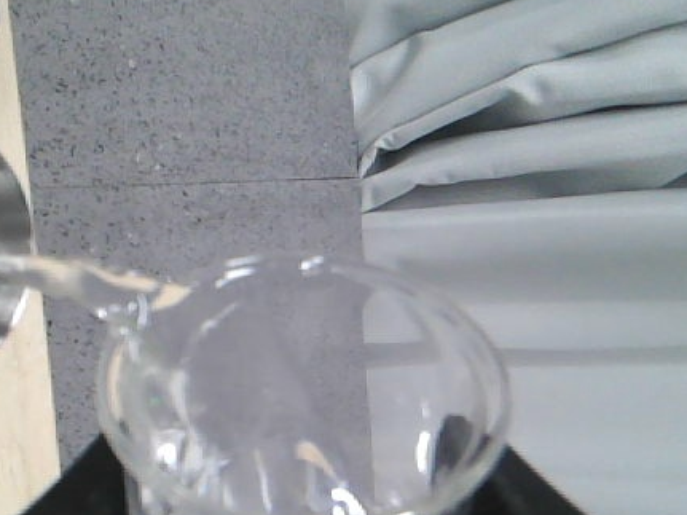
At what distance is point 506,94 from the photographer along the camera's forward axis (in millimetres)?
515

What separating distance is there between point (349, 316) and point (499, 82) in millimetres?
420

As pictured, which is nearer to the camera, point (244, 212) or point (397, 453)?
point (397, 453)

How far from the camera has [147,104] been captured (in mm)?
389

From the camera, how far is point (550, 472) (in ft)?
1.85

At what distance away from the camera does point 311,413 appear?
0.378ft

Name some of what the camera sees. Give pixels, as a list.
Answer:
- clear glass beaker [298, 424]

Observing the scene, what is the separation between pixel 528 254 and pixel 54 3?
1.133ft

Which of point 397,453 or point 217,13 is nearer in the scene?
point 397,453

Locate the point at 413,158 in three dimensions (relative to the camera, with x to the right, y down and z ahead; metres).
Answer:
(0.051, -0.072, 0.571)

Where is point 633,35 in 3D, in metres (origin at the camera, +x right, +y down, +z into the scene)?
(0.175, -0.134, 0.486)

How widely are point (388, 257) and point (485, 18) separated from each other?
18.3 cm

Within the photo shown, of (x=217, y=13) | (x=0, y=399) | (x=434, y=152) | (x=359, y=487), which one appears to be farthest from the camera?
(x=434, y=152)

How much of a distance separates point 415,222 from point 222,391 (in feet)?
1.56

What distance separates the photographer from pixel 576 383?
1.877ft

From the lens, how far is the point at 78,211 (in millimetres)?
345

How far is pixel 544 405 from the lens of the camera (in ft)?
1.90

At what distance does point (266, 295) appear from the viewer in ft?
0.40
